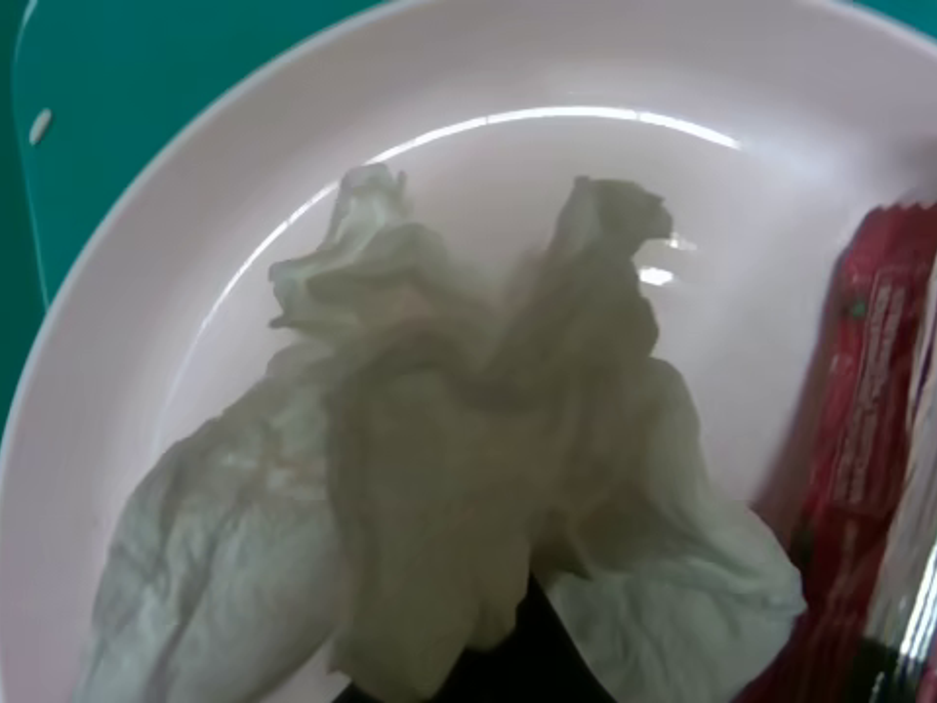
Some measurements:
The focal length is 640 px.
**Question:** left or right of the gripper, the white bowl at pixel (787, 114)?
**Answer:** right

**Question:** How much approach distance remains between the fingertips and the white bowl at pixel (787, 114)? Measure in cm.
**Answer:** 3.7 cm

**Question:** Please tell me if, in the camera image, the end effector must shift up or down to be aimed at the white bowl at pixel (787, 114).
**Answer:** up

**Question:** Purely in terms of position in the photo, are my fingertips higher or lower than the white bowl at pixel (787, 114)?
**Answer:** lower

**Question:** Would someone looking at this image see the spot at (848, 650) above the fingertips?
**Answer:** no

